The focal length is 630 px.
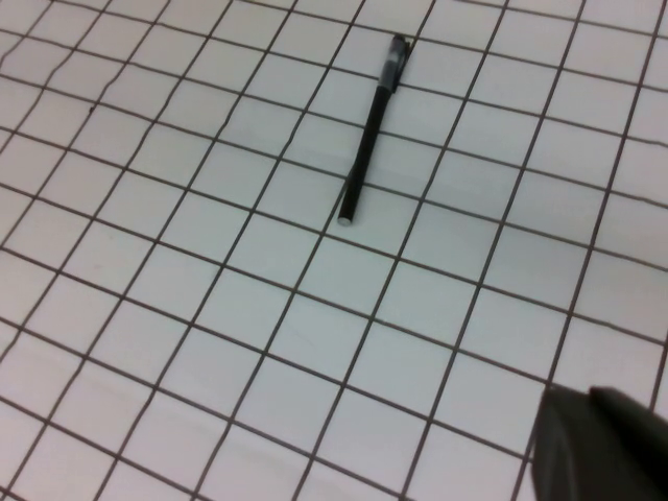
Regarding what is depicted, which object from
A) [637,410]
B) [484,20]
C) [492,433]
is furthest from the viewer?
[484,20]

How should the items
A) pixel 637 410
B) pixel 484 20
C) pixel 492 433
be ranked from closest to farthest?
pixel 637 410 → pixel 492 433 → pixel 484 20

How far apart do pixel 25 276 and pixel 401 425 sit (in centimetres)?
21.7

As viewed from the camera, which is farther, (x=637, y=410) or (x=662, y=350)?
(x=662, y=350)

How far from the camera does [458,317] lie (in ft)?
1.147

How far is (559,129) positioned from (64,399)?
330mm

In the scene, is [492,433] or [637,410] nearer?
[637,410]

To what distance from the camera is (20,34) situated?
452 mm

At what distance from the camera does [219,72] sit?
0.440 m

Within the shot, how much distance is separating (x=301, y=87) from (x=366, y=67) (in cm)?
5.0

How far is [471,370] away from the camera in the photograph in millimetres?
334

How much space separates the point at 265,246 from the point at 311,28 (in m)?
0.190

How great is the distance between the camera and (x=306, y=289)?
1.156ft

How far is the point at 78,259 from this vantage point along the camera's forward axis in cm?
35.6

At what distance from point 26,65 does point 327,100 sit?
0.681 feet

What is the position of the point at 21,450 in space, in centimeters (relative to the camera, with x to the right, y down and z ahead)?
(-15.3, 9.2, 31.5)

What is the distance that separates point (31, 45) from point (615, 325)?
42.1 centimetres

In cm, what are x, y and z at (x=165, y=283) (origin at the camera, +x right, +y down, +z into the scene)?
(-9.2, 1.1, 34.9)

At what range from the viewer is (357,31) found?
0.458 m

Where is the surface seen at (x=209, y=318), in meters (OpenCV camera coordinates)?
(-0.066, 0.029, 0.340)

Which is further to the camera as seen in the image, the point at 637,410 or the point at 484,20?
the point at 484,20

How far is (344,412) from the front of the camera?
0.321 m

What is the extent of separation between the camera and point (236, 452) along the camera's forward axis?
0.309 metres
